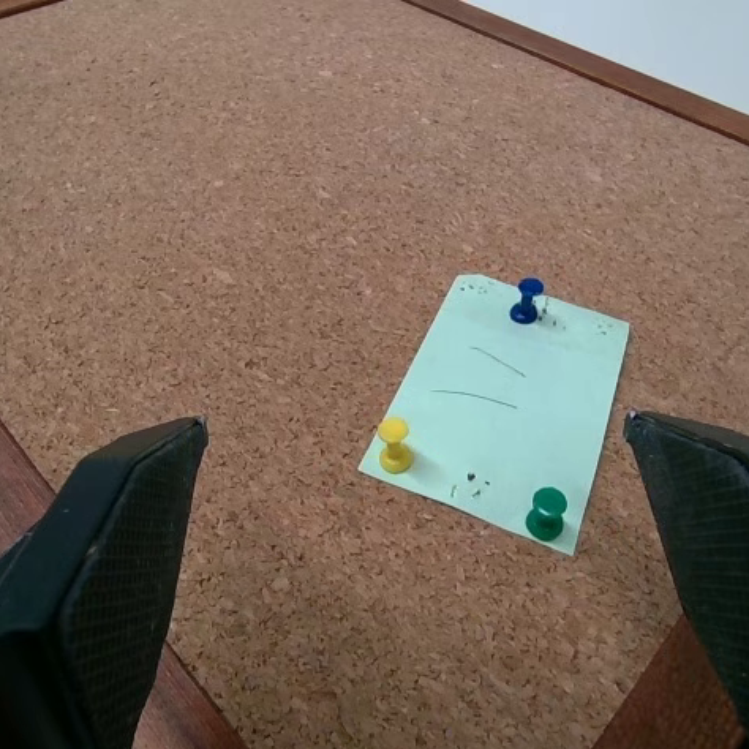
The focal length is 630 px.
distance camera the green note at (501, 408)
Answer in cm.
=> 15.3 centimetres.
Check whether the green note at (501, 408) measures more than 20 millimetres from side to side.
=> Yes.
